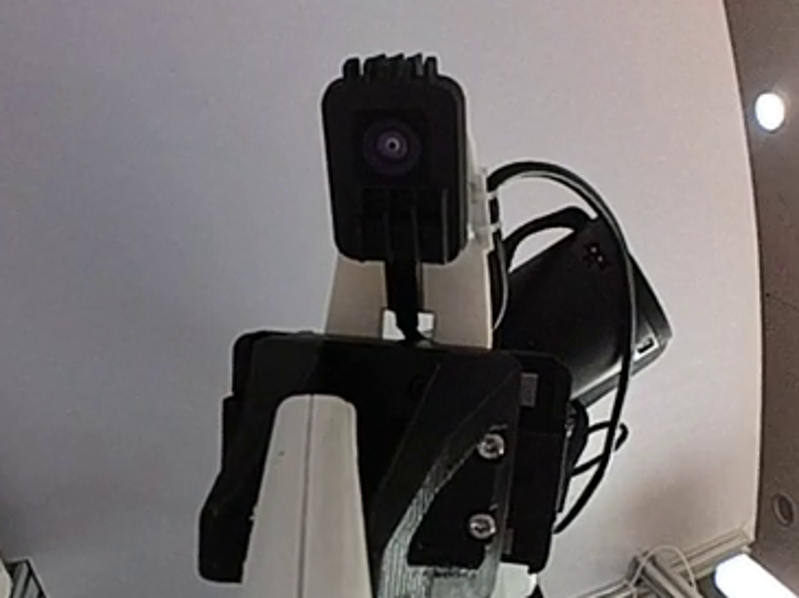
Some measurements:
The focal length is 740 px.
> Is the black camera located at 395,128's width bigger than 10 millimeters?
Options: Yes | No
Yes
